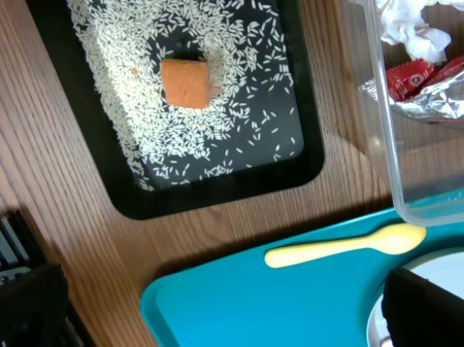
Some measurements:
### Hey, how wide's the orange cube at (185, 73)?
0.038 metres

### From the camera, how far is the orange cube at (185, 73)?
0.264 metres

